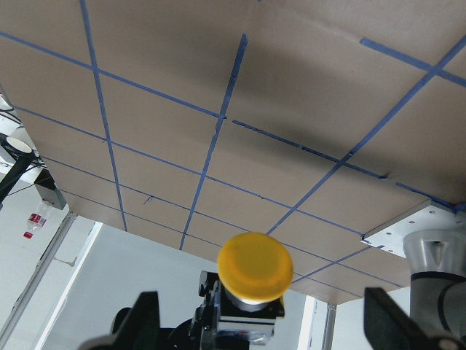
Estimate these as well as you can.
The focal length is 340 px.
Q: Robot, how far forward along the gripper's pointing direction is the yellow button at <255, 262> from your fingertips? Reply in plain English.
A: The along-axis distance from the fingertips to the yellow button at <255, 262> works out to 0.018 metres.
